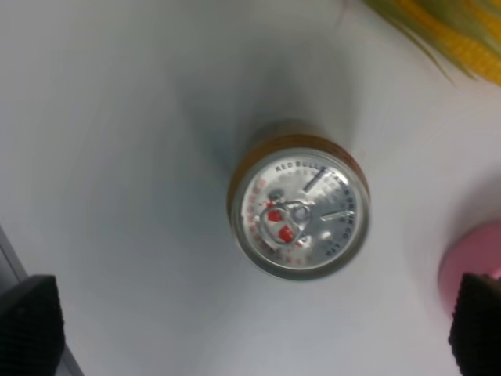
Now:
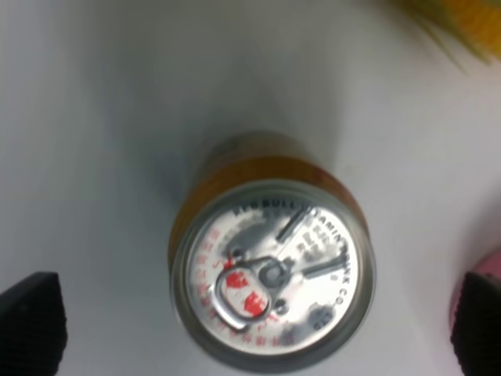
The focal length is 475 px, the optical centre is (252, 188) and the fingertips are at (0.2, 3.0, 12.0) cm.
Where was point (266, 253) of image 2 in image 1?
[296, 198]
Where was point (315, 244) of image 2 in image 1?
[330, 195]
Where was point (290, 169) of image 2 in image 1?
[314, 143]
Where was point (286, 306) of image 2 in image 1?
[308, 237]
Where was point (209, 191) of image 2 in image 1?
[259, 153]
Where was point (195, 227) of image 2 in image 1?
[249, 177]
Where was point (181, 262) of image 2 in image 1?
[238, 201]
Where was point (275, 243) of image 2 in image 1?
[302, 192]
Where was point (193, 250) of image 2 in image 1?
[247, 192]
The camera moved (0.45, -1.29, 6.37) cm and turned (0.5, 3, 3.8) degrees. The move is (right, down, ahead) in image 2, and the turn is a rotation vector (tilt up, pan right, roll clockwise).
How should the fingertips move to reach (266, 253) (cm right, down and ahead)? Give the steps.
In image 1: (296, 198)
Lens distortion: small
Corrected for the turn = (296, 198) rotated by (-0.5, -3, -3.8) degrees = (272, 200)
Disparity in y = 200 - 253 = -53 px
Pixels from centre = 200 - 188 = 12 px
Depth = (focal length * move down - pixels from centre * move ahead) / disparity = (475 * (-1.29) - 12 * 6.37) / (-53) = (-612.75 - 76.44) / (-53) = -689.19 / (-53) = 13.0 cm
Right of the camera = (x - centre x) * depth / focal length = (266 - 252) * 13.0 / 475 = 0.4 cm
Down from the camera = (y - centre y) * depth / focal length = (253 - 188) * 13.0 / 475 = 1.8 cm
From the fingertips = (right, down, depth) - fingertips = (0.4, 1.8, 13.0) - (0.2, 3.0, 12.0) = (0.2, -1.2, 1.0) cm
Is that point where the fingertips would close? maybe
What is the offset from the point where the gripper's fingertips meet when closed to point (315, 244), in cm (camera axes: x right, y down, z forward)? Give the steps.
In image 1: (330, 195)
Lens distortion: small
Corrected for the turn = (330, 195) rotated by (-0.5, -3, -3.8) degrees = (305, 195)
Disparity in y = 195 - 244 = -49 px
Pixels from centre = 195 - 188 = 7 px
Depth = (focal length * move down - pixels from centre * move ahead) / disparity = (475 * (-1.29) - 7 * 6.37) / (-49) = (-612.75 - 44.59) / (-49) = -657.34 / (-49) = 13.4 cm
Right of the camera = (x - centre x) * depth / focal length = (315 - 252) * 13.4 / 475 = 1.8 cm
Down from the camera = (y - centre y) * depth / focal length = (244 - 188) * 13.4 / 475 = 1.6 cm
From the fingertips = (right, down, depth) - fingertips = (1.8, 1.6, 13.4) - (0.2, 3.0, 12.0) = (1.6, -1.4, 1.4) cm
Is that point where the fingertips would close? no
